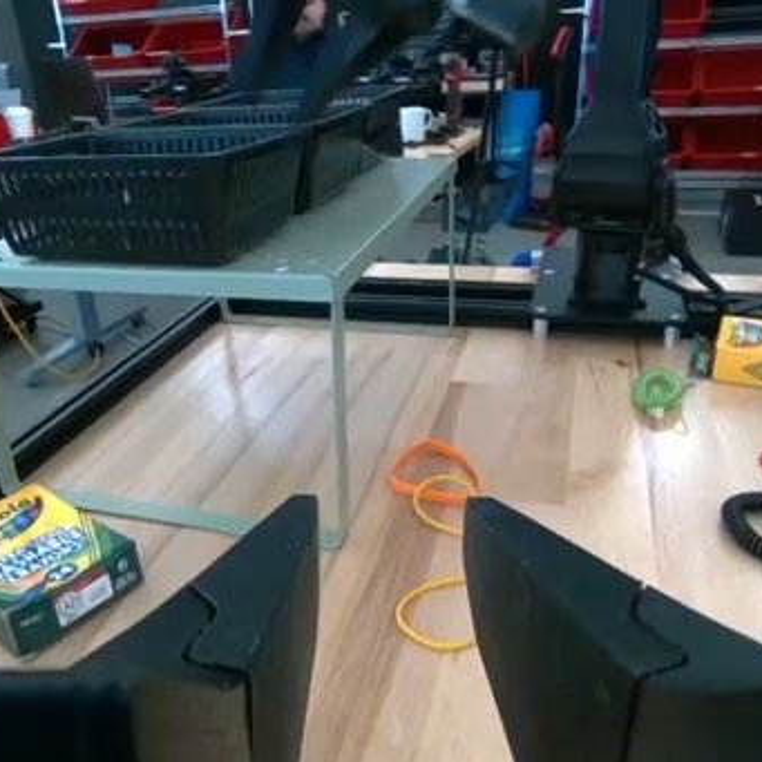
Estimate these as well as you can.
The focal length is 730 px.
Query: Tell me how to nudge the arm so it's aiming right at the black basket at 132,193. [metres]
Result: left 0.103 metres, up 0.035 metres
